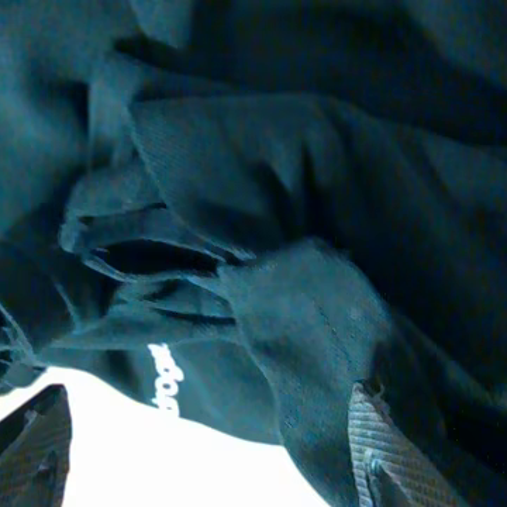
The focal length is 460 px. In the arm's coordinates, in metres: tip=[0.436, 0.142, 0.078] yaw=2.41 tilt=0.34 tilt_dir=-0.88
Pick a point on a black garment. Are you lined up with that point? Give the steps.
Black garment: pixel (272, 185)
Going straight down, the gripper lands at: (239, 354)
Gap right in the image ≈ 0.004 m
Gap up in the image ≈ 0.042 m
Image right, in the arm's axes = (cos(yaw), sin(yaw)) = (cos(2.41), sin(2.41)) = (-0.744, 0.668)
Image up, in the arm's axes = (-sin(yaw), cos(yaw)) = (-0.668, -0.744)
Move = gap right · image right + gap up · image up = 0.004 · (-0.744, 0.668) + 0.042 · (-0.668, -0.744) = (-0.031, -0.029) m
New position = tip + move = (0.436, 0.142) + (-0.031, -0.029) = (0.405, 0.113) m
Distance to move = √((-0.031)² + (-0.029)²) = 0.042 m
Lined up (within 0.02 m)? 0.042 ≥ 0.02, so no
